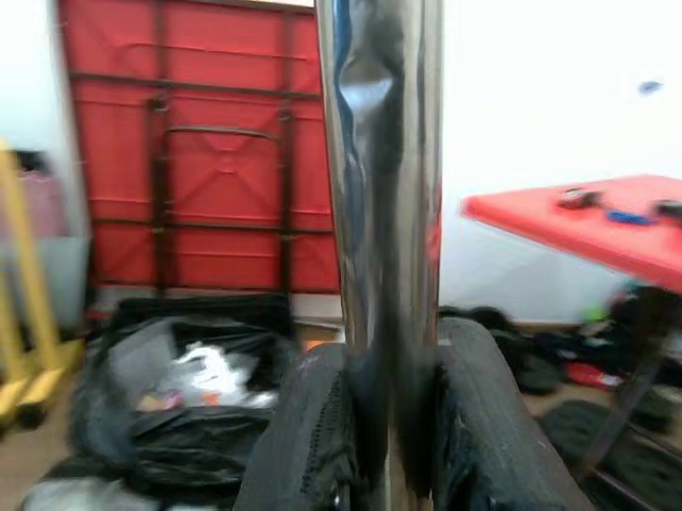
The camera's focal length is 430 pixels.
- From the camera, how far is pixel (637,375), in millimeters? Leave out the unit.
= 952
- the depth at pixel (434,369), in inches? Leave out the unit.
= 3
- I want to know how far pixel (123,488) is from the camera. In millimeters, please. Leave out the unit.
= 930
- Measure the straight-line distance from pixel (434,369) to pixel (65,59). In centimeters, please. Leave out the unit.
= 144
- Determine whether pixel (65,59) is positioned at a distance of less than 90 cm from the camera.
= no
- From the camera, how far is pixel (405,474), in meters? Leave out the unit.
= 0.08
